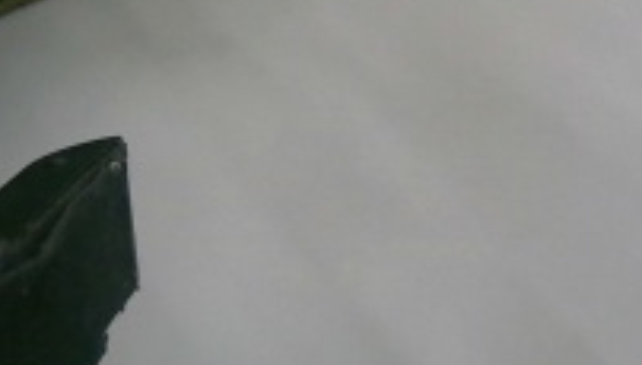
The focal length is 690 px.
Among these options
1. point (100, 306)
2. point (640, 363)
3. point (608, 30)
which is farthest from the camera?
point (608, 30)

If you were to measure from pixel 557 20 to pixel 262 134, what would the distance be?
4.73 inches

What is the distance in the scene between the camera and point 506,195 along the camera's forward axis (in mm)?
220

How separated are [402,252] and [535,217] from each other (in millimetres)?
44

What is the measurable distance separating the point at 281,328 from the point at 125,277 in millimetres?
116

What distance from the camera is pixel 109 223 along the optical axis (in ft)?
0.294

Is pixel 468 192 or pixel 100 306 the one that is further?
pixel 468 192

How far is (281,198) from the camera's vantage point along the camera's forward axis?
0.747 ft

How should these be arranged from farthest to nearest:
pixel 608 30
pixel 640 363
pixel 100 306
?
1. pixel 608 30
2. pixel 640 363
3. pixel 100 306

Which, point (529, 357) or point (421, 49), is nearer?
point (529, 357)

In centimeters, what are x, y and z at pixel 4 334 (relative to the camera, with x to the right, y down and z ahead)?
(-3.0, 1.4, 6.8)

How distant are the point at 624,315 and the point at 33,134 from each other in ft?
0.668

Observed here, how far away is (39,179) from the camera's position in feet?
0.278

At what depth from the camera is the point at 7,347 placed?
6.9cm

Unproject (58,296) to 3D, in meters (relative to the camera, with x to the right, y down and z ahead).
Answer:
(-0.028, 0.012, 0.078)

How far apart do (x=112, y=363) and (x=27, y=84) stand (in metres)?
0.116

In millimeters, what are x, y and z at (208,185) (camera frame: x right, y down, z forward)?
(-37, 1, 232)

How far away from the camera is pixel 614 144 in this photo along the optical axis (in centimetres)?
22.6

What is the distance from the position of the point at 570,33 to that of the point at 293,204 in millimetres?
122

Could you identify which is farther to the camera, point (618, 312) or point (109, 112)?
point (109, 112)

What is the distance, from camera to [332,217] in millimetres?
223

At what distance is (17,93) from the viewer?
25.9cm

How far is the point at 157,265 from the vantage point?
0.722 feet
